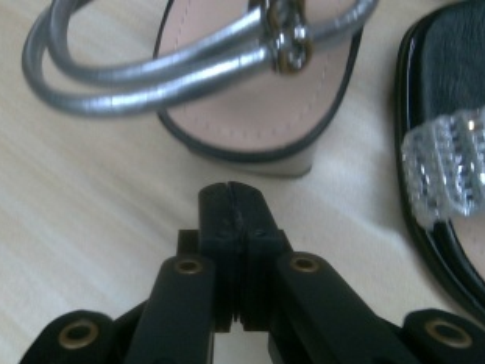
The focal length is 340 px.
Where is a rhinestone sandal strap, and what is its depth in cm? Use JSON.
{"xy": [463, 160], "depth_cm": 9.6}
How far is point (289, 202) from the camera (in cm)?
13.1
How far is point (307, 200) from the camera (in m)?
0.129
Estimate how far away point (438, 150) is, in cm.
10.1
